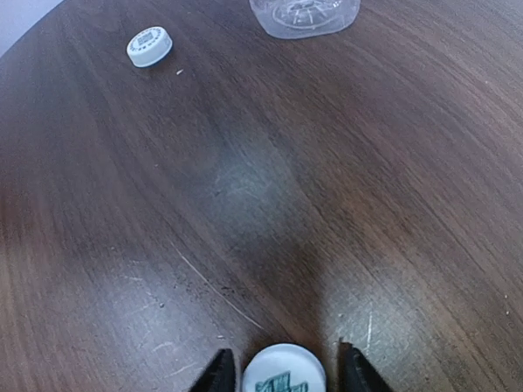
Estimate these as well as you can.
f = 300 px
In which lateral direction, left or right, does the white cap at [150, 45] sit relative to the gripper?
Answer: Left.
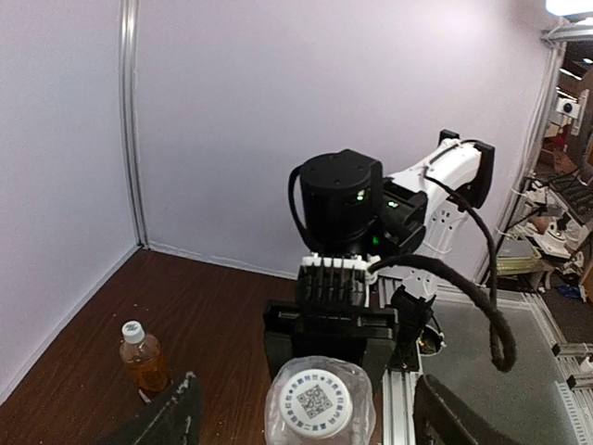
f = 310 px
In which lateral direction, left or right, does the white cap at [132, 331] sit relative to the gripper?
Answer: Left.
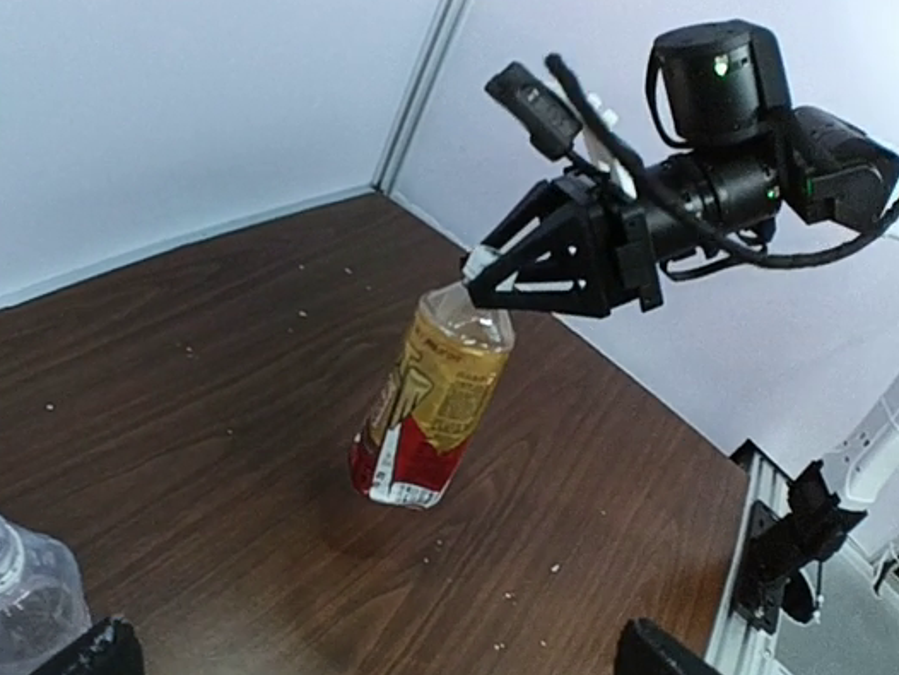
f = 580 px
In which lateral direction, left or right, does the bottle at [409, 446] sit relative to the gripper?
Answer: Right.
